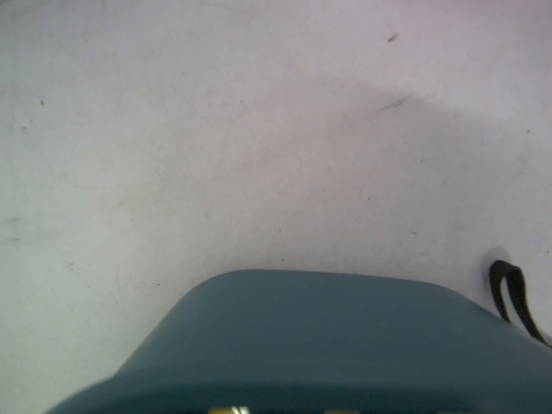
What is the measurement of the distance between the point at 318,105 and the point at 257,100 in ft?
0.073

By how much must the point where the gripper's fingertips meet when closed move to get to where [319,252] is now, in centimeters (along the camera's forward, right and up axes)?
(0.1, 1.9, 3.3)

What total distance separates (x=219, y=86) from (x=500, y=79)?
10.0 cm

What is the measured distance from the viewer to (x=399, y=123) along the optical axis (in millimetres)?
86

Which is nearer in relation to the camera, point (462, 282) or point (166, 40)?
point (166, 40)

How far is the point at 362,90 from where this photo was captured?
3.28 inches

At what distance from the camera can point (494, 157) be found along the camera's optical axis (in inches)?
3.52

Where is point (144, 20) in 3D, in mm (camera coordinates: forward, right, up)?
(77, -44, 58)

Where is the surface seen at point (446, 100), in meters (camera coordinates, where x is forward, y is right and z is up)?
(0.085, 0.062, 0.036)

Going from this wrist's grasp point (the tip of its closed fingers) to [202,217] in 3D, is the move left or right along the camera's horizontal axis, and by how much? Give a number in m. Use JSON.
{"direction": "left", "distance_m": 0.028}

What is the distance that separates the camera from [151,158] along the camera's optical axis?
0.086 meters

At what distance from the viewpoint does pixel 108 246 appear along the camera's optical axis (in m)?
0.093

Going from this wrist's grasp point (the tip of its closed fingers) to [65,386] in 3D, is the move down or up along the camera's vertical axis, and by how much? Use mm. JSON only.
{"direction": "down", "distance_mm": 27}

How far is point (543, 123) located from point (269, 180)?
10.4cm

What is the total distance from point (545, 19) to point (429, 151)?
0.177ft

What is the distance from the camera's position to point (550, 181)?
9.2 centimetres

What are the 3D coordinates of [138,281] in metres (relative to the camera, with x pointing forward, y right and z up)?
(0.096, -0.057, -0.029)

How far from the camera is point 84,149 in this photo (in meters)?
0.085

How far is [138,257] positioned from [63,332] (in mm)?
49

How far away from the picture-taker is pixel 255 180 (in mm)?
89

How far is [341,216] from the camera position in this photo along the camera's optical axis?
93 millimetres

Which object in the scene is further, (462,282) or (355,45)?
(462,282)

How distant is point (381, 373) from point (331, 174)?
0.060 metres

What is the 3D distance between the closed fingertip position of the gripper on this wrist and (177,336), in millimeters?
41
